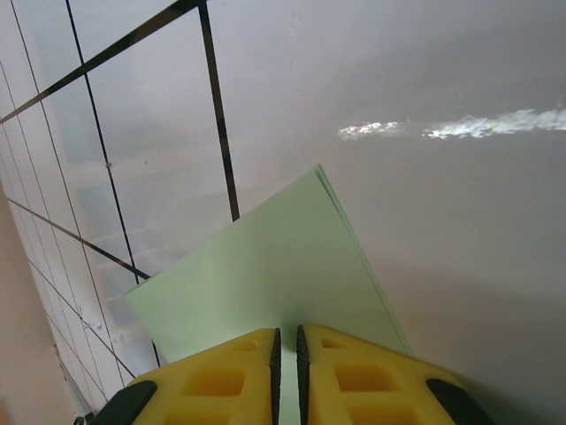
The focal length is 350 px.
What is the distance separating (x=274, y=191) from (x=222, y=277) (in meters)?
0.04

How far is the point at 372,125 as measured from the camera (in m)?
0.06

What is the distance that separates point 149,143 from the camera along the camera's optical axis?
0.13m

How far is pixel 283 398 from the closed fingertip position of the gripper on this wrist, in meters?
0.03

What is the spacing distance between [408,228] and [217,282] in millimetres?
74

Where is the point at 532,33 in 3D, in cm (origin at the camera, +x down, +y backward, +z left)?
(-2.3, -4.4, -3.2)

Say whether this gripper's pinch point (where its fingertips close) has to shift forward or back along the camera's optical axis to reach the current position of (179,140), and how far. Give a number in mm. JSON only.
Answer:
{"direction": "forward", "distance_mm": 21}

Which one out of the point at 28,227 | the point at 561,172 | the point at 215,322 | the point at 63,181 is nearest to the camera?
the point at 561,172

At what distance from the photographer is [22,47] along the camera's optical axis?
22.5 cm

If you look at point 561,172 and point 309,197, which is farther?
point 309,197

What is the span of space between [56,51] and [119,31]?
8.4 cm

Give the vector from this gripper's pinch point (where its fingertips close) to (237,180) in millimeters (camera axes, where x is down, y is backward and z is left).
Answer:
(-44, -4, 15)

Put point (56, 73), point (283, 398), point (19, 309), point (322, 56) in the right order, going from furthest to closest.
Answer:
point (19, 309), point (56, 73), point (283, 398), point (322, 56)

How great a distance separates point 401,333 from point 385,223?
0.93 inches

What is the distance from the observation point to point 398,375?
65 millimetres

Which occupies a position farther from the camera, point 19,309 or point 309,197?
point 19,309

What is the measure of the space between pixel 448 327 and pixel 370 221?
24 mm

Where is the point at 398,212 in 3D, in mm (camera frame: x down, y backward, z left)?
(-1, -65, -21)

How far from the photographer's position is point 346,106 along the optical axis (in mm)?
66

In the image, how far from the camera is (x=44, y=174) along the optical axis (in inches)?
11.24

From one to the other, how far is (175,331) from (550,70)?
0.16 m

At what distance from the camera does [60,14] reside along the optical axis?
0.16m

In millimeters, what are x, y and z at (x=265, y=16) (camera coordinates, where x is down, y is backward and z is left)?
(-43, -74, 4)

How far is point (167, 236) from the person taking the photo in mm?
141

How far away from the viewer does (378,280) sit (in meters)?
0.07

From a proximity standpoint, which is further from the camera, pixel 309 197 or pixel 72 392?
pixel 72 392

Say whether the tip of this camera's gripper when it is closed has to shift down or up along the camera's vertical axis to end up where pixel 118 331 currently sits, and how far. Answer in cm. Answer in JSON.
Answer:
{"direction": "down", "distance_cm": 4.8}
